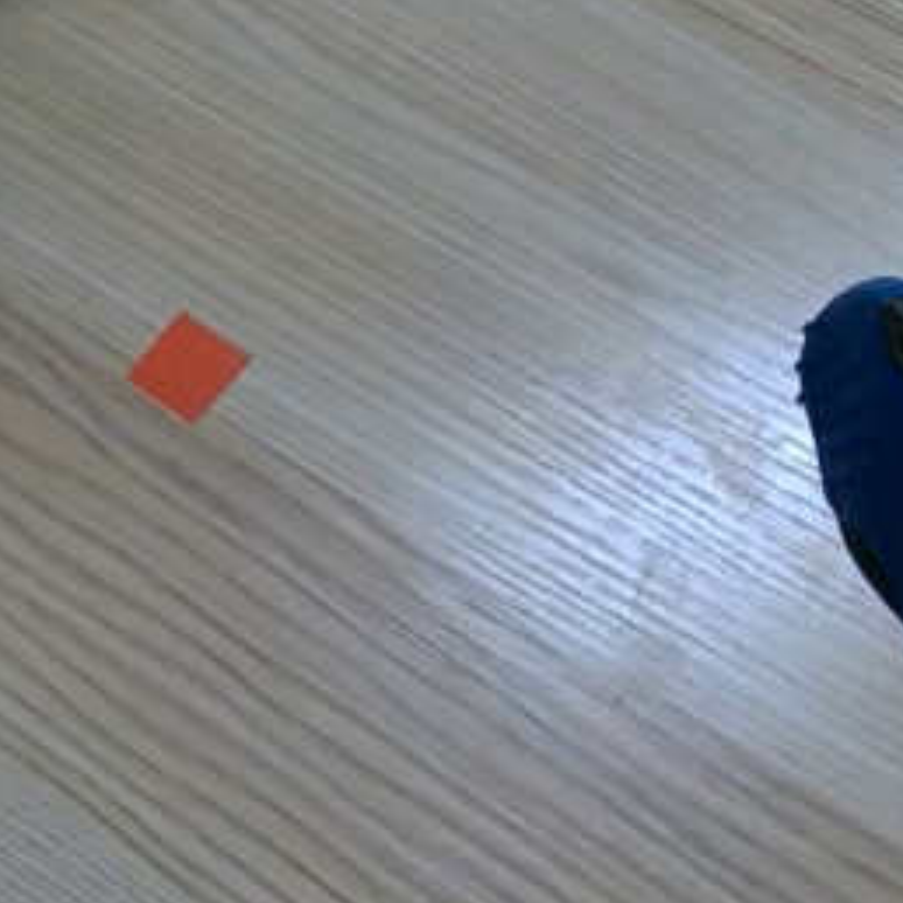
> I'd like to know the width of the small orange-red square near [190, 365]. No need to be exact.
19 mm, roughly.
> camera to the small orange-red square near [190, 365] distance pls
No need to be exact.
Roughly 306 mm.
